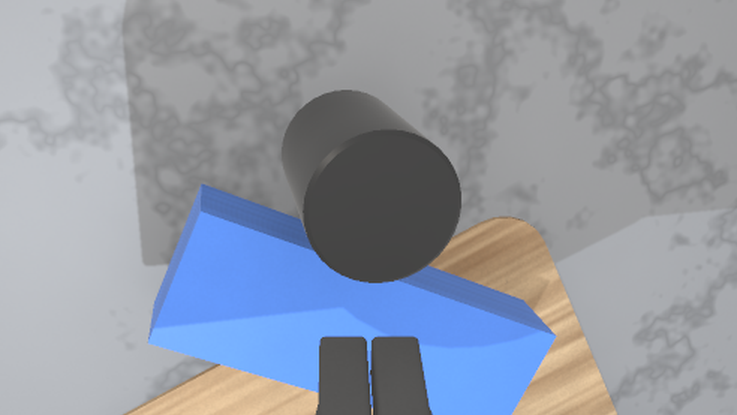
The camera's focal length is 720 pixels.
Measured from the camera, the closer of the cylinder located at x=369, y=188 and the block located at x=292, y=300 is the cylinder.
The range from the camera to the surface at x=5, y=262 is 172 mm.
In camera coordinates, the surface at x=537, y=150 has a depth of 192 mm.
The depth of the surface at x=35, y=201 is 169 mm.
The direct distance between the cylinder located at x=369, y=188 and the surface at x=537, y=150 works out to 72 mm.
